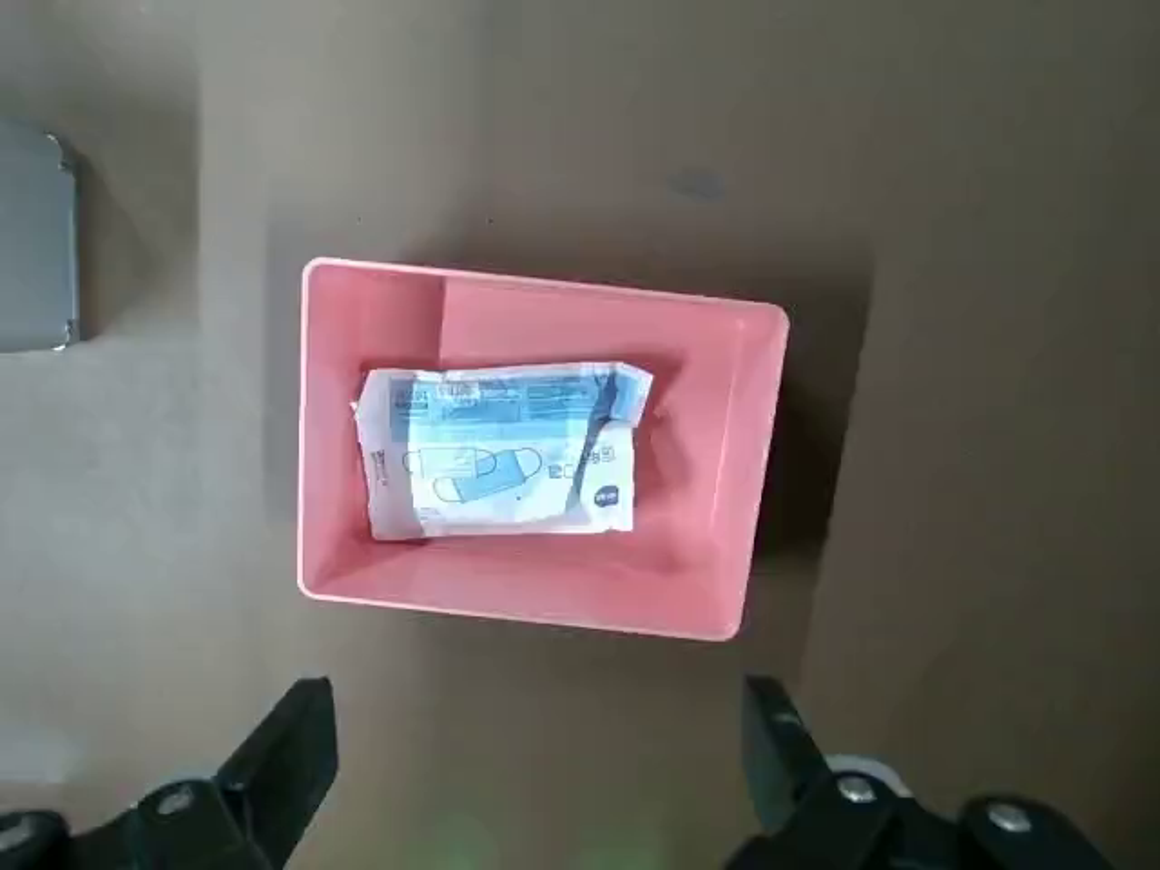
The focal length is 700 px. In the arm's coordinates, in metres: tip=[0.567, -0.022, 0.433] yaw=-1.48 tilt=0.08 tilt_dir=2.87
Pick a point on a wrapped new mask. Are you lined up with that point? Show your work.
Wrapped new mask: at (502, 454)
Where the gripper would land: (587, 411)
Error right in the picture ≈ -0.066 m
Error up in the picture ≈ -0.034 m
Picture right, in the arm's axes = (cos(yaw), sin(yaw)) = (cos(-1.48), sin(-1.48)) = (0.091, -0.996)
Picture up, in the arm's axes = (-sin(yaw), cos(yaw)) = (0.996, 0.091)
Move = error right · picture right + error up · picture up = -0.066 · (0.091, -0.996) + (-0.034) · (0.996, 0.091) = (-0.040, 0.063) m
New position = tip + move = (0.567, -0.022) + (-0.040, 0.063) = (0.527, 0.041) m
Length of the move = √((-0.040)² + 0.063²) = 0.075 m
Lined up (within 0.02 m)? 0.075 ≥ 0.02, so no
